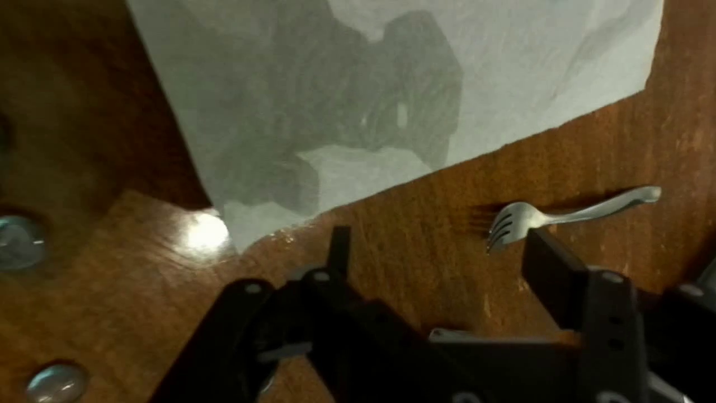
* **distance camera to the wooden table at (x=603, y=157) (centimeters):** 27.2
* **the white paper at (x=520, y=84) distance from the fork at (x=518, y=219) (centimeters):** 7.9
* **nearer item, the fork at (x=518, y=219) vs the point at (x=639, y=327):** point at (x=639, y=327)
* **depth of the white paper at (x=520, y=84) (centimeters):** 22.0
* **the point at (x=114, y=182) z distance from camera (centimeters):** 14.6
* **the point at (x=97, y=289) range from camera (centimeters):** 15.4
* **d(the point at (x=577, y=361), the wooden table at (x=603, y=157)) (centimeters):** 22.7
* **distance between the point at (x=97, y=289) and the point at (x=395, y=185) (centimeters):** 13.2
